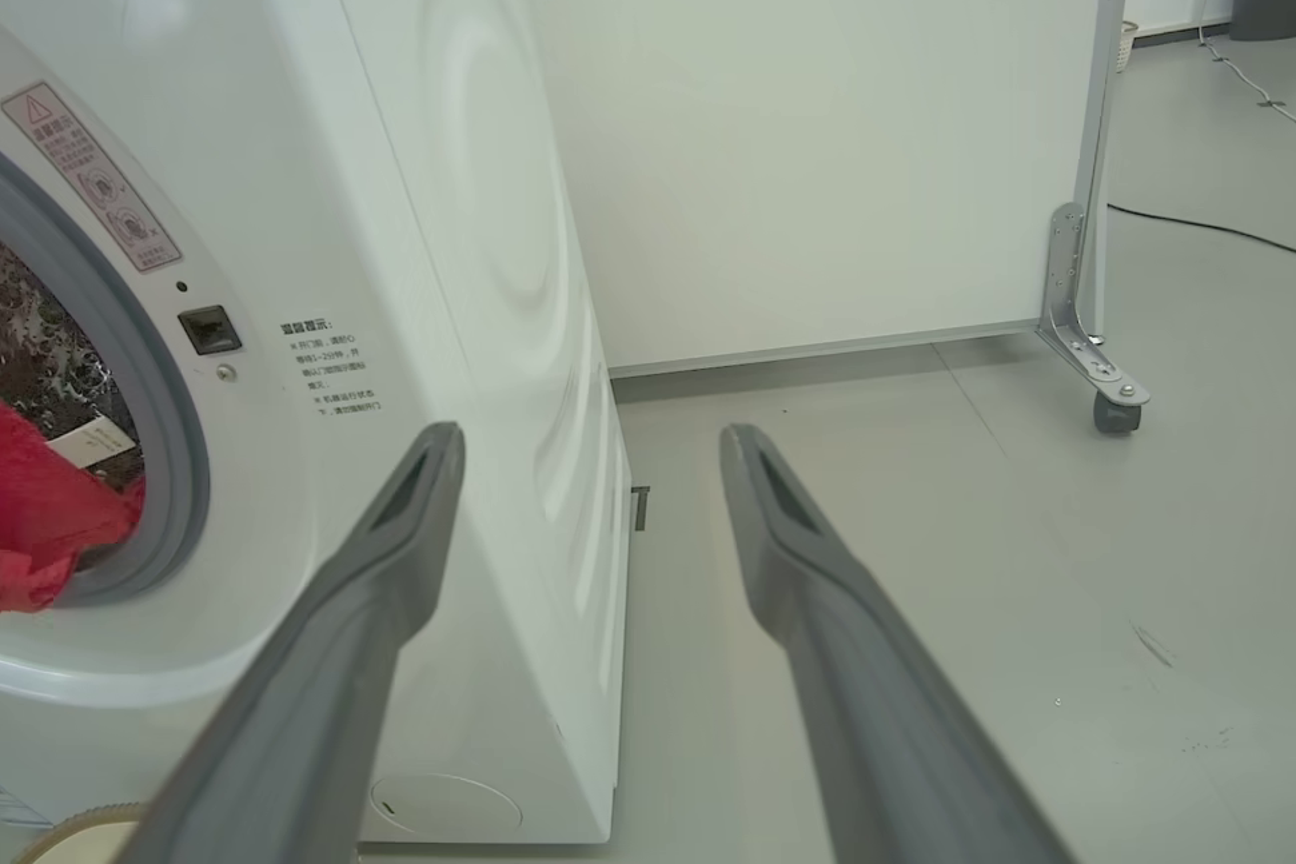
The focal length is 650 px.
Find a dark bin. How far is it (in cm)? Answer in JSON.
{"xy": [1263, 4], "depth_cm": 217.4}
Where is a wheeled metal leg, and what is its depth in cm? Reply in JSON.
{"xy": [1120, 398], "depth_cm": 73.2}
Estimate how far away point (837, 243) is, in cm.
83.7
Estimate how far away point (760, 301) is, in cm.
88.8
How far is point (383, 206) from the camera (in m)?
0.263
